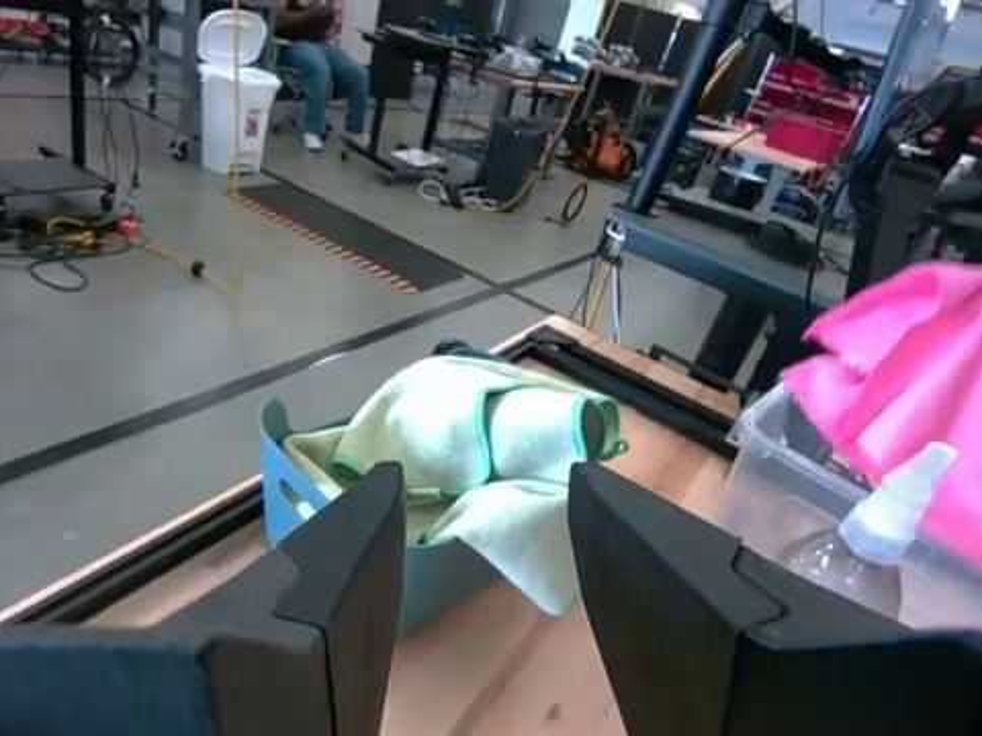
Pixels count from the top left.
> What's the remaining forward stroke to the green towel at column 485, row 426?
about 34.9 centimeters
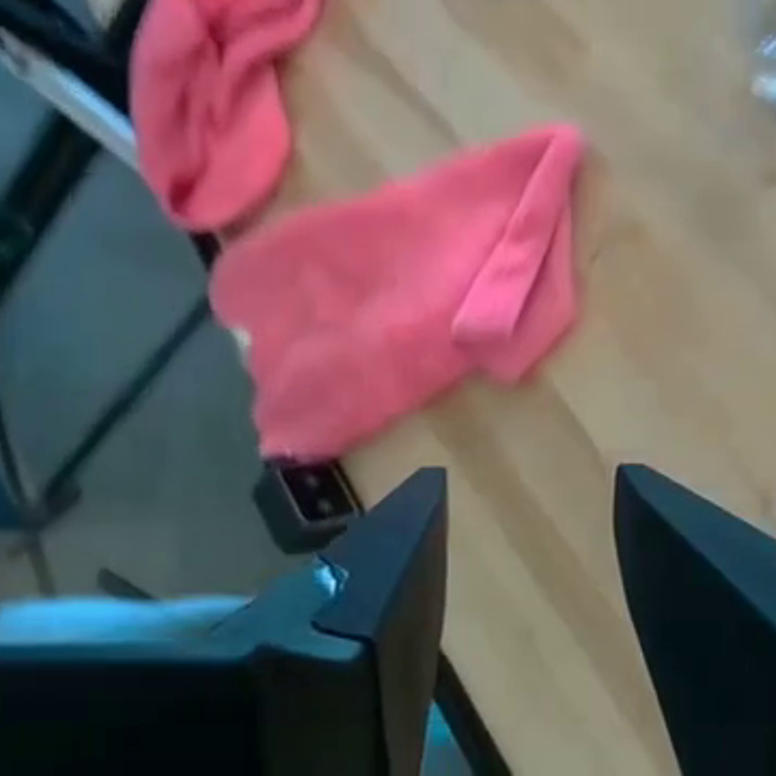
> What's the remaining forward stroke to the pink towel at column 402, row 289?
about 30.1 centimeters
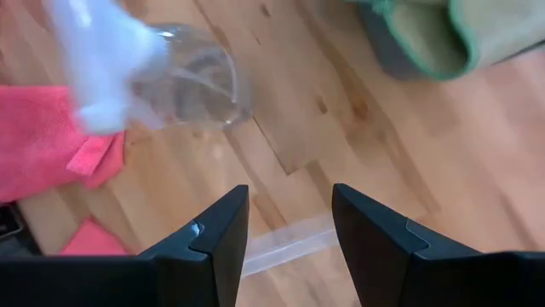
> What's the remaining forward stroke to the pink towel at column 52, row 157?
about 24.5 centimeters
